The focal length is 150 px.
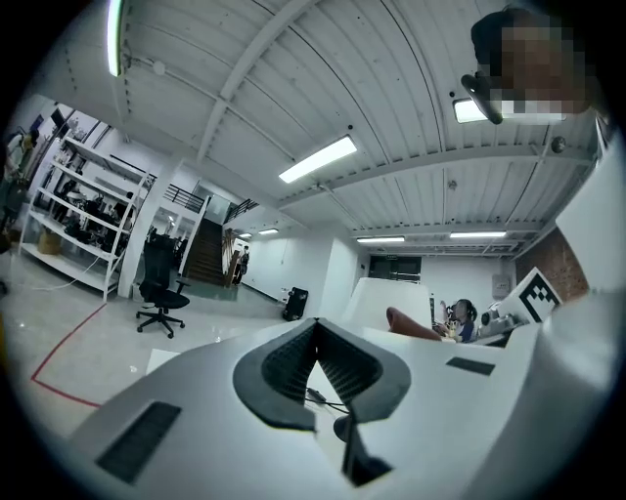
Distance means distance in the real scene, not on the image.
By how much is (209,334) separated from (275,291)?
8.959 feet

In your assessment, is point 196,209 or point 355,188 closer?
point 355,188

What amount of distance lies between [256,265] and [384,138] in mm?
5529

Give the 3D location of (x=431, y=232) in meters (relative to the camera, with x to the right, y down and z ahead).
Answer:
(2.636, -0.309, 2.768)

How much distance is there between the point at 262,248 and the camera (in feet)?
18.529

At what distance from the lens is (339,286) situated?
376.7 cm

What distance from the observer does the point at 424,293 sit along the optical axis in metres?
0.230

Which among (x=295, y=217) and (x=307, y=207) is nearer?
(x=307, y=207)

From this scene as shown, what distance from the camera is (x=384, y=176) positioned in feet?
5.947

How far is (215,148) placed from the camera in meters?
2.086

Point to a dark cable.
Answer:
(323, 398)

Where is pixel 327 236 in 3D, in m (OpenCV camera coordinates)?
(0.365, -0.261, 3.813)

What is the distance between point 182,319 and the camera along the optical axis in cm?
167.5

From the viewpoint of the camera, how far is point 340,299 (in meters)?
3.783

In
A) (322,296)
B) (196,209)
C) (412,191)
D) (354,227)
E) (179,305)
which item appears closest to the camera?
(179,305)

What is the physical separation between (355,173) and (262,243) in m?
4.631

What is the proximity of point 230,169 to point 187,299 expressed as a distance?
8.320 ft

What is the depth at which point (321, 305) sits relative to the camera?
3.259 m
